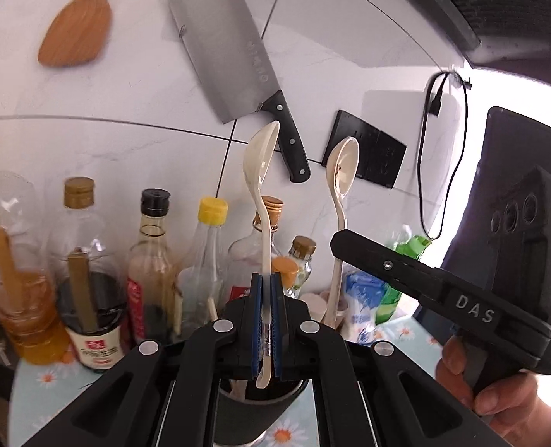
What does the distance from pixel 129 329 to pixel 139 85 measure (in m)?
0.308

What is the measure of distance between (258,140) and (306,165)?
7.34 inches

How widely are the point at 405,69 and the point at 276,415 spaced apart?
529 millimetres

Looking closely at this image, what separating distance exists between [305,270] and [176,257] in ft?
0.607

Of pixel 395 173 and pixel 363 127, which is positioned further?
pixel 395 173

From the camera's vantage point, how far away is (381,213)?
439mm

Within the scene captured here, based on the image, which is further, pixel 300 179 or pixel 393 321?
pixel 393 321

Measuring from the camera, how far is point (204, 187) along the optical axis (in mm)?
289

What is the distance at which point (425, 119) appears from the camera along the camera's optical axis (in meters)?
0.375

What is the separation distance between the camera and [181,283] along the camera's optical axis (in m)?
0.270

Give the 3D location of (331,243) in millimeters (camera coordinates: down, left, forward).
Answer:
(13, -35, 148)

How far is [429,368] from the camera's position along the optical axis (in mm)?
388

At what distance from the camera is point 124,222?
0.858ft

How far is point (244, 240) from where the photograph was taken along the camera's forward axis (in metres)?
0.308

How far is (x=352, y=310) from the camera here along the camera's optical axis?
43.0 centimetres

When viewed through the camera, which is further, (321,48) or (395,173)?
(395,173)

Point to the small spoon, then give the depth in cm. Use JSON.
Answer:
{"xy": [262, 209], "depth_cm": 13.5}

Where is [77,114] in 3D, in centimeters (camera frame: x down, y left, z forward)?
(-12.6, 22.7, 18.2)
